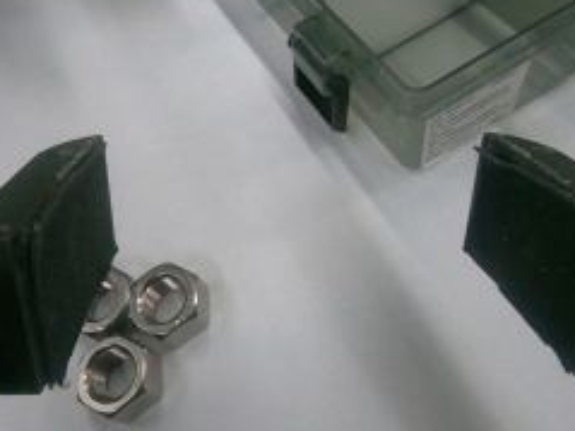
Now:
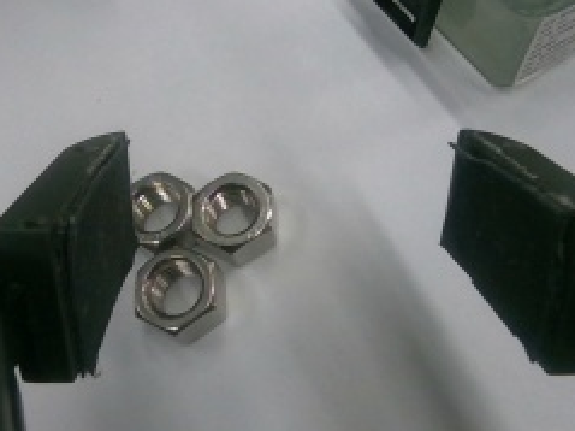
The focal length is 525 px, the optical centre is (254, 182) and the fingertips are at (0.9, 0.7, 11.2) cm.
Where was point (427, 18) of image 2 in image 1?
[338, 109]
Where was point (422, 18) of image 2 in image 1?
[334, 110]
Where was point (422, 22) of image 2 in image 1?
[335, 113]
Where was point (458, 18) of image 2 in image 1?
[372, 104]
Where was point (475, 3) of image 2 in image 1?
[375, 99]
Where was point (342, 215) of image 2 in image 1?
[272, 292]
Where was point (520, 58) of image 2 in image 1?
[419, 148]
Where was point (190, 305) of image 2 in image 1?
[126, 387]
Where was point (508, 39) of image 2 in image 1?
[403, 134]
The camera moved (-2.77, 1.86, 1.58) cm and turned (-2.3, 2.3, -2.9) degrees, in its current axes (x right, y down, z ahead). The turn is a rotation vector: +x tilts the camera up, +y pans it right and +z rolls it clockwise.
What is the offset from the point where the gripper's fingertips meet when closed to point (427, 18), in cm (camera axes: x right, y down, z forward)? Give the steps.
Match in image 1: (338, 109)
Lens distortion: small
With the camera's turn undone = (338, 109) rotated by (2.3, -2.3, 2.9) degrees = (321, 92)
Parallax in x = 321 - 427 = -106 px
Pixels from centre = 321 - 254 = 67 px
Depth = (focal length · move right - pixels from centre · move ahead) / parallax = (525 · (-2.77) - 67 · 1.58) / (-106) = (-1454.25 - 105.86) / (-106) = -1560.11 / (-106) = 14.7 cm
Right of the camera = (x - centre x) · depth / focal length = (427 - 254) · 14.7 / 525 = 4.8 cm
Down from the camera = (y - centre y) · depth / focal length = (18 - 182) · 14.7 / 525 = -4.6 cm
From the fingertips = (right, down, depth) - fingertips = (4.8, -4.6, 14.7) - (0.9, 0.7, 11.2) = (3.9, -5.3, 3.5) cm
Between the fingers? no
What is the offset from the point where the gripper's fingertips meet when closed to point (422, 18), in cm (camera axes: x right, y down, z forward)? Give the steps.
Match in image 1: (334, 110)
Lens distortion: small
With the camera's turn undone = (334, 110) rotated by (2.3, -2.3, 2.9) degrees = (317, 92)
Parallax in x = 317 - 422 = -105 px
Pixels from centre = 317 - 254 = 63 px
Depth = (focal length · move right - pixels from centre · move ahead) / parallax = (525 · (-2.77) - 63 · 1.58) / (-105) = (-1454.25 - 99.54) / (-105) = -1553.79 / (-105) = 14.8 cm
Right of the camera = (x - centre x) · depth / focal length = (422 - 254) · 14.8 / 525 = 4.7 cm
Down from the camera = (y - centre y) · depth / focal length = (18 - 182) · 14.8 / 525 = -4.6 cm
From the fingertips = (right, down, depth) - fingertips = (4.7, -4.6, 14.8) - (0.9, 0.7, 11.2) = (3.8, -5.3, 3.6) cm
Between the fingers? no
